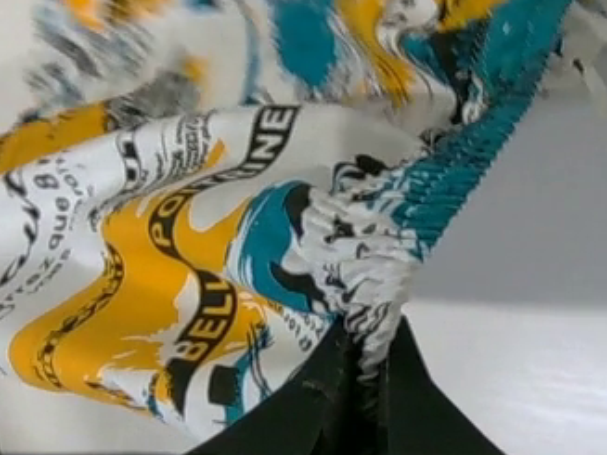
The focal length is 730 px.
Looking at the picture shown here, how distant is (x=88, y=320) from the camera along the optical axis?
0.248 m

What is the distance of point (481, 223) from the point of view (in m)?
0.329

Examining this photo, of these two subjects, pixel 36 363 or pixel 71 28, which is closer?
pixel 36 363

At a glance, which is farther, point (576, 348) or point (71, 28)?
point (71, 28)

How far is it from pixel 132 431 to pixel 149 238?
1.303 feet

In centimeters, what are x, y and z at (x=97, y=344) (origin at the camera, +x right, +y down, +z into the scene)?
(-6.3, 3.7, 23.7)

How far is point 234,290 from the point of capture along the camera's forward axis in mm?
198

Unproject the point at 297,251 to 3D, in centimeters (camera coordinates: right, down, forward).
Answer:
(-0.1, 0.6, 17.1)

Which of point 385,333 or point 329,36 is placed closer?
point 385,333

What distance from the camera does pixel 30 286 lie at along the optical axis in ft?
0.937

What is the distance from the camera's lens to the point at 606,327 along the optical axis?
0.295 meters

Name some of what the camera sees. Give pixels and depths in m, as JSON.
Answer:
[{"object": "gathered teal waistband", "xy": [424, 194], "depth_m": 0.151}]

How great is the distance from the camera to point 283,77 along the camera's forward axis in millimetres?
345

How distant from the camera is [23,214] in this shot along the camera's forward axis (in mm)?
302

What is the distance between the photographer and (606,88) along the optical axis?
0.908ft

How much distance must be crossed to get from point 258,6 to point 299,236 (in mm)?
218

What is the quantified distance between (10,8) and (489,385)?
46.4cm

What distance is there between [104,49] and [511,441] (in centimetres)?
32.8
